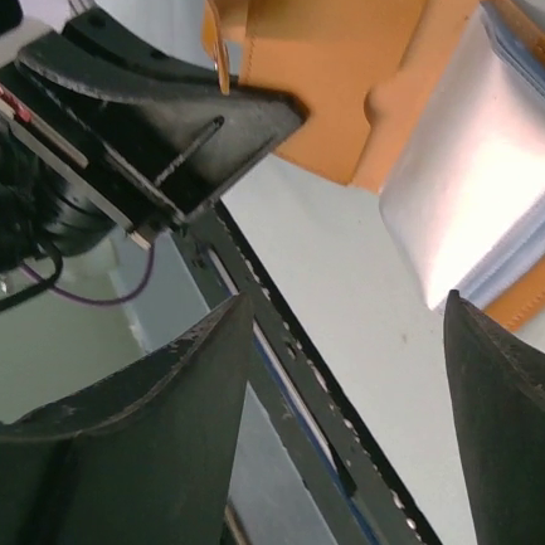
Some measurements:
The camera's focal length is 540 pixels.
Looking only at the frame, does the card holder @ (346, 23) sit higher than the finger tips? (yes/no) Yes.
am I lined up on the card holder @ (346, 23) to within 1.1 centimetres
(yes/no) No
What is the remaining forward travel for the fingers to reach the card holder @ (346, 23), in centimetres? Projected onto the approach axis, the distance from the fingertips to the card holder @ (346, 23) comes to 9.9 centimetres.
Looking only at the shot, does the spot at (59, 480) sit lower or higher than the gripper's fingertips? The spot at (59, 480) is lower in the shot.
